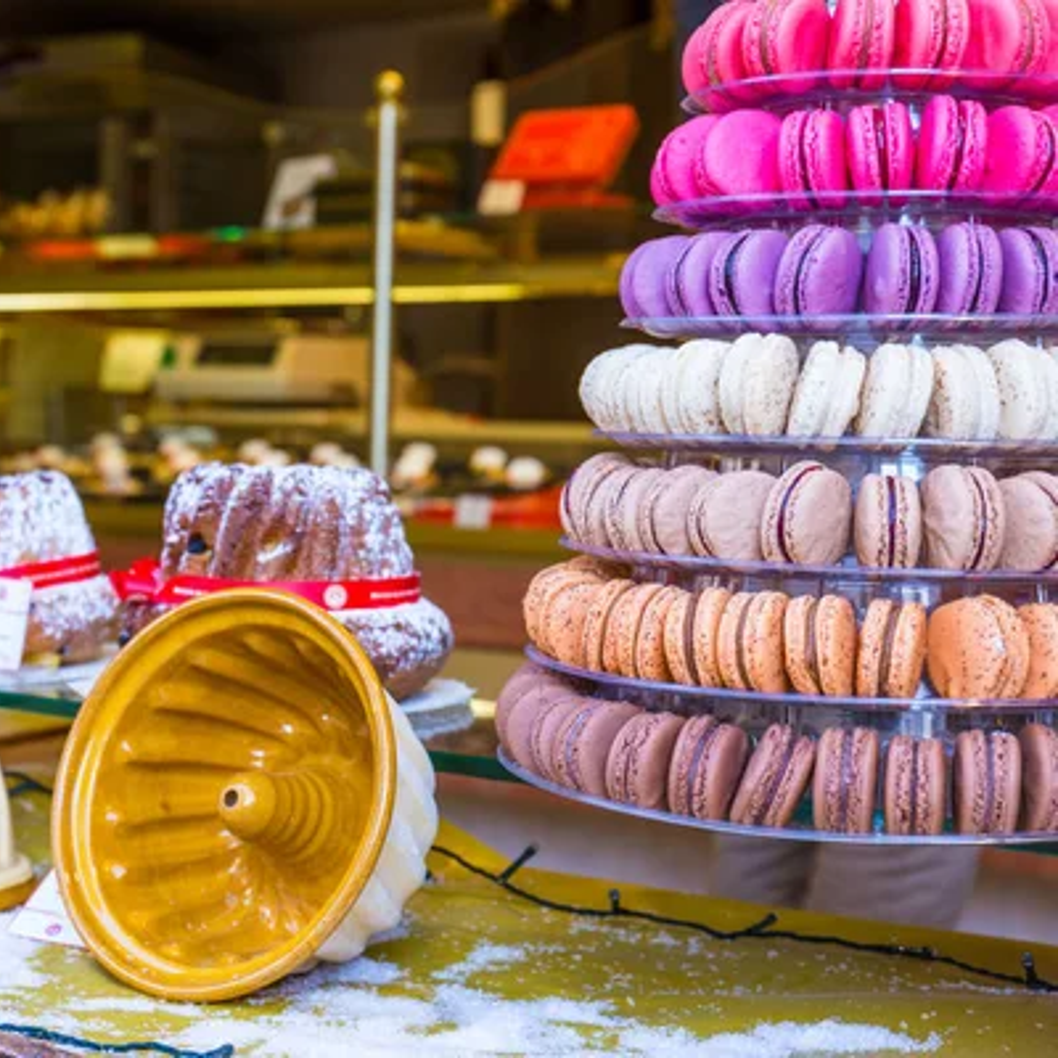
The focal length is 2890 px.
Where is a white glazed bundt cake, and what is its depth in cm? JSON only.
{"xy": [308, 551], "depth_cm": 156.1}
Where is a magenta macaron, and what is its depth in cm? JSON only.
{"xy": [813, 160], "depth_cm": 129.5}
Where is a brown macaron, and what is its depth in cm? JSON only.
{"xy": [977, 649], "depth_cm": 125.3}
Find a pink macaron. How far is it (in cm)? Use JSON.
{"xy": [882, 149], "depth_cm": 129.4}
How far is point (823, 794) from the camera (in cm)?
125.7
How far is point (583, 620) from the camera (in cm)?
134.3
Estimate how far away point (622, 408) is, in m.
1.347
